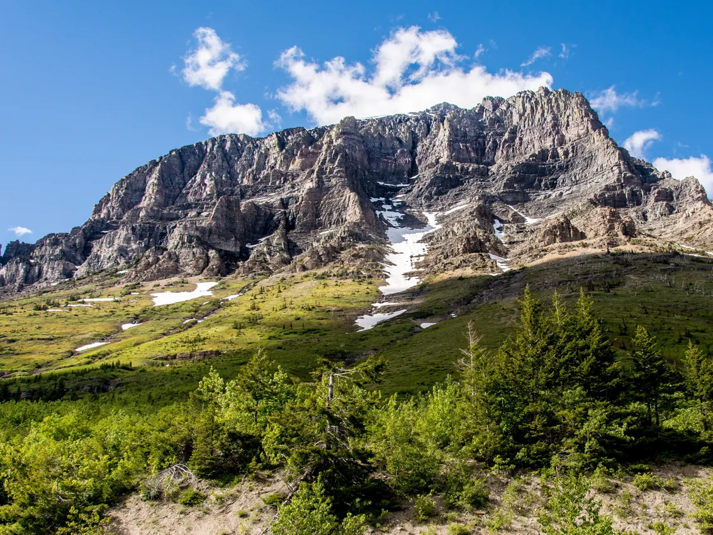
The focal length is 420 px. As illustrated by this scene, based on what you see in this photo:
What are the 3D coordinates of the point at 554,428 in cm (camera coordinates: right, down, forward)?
(1406, 1151, 2893)

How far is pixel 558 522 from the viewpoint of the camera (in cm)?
1789

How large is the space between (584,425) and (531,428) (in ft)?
12.2

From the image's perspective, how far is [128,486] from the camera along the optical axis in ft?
108

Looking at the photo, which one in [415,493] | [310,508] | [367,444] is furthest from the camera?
[367,444]

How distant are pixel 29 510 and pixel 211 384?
689 inches

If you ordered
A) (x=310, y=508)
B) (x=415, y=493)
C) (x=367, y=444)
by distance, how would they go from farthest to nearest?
(x=367, y=444) → (x=415, y=493) → (x=310, y=508)

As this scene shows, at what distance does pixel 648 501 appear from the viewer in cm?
2429

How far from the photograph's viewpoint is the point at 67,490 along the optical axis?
29.2m

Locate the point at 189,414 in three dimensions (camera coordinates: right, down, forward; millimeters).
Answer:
(-15147, 13468, 38217)

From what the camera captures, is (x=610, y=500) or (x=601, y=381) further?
(x=601, y=381)

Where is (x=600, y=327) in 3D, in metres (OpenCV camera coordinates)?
(22.12, 5.57, 36.97)

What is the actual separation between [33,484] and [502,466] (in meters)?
32.2

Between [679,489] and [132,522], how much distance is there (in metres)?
35.7

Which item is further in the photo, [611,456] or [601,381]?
[601,381]

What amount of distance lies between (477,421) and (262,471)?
1696 cm

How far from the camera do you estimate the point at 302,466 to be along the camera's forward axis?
25267 millimetres

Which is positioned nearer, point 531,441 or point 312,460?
point 312,460

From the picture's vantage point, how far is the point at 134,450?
37.1 meters

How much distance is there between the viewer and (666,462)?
28180 millimetres

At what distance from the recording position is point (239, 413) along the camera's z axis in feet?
117

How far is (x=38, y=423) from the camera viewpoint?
5459 centimetres

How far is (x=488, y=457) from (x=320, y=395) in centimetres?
1403
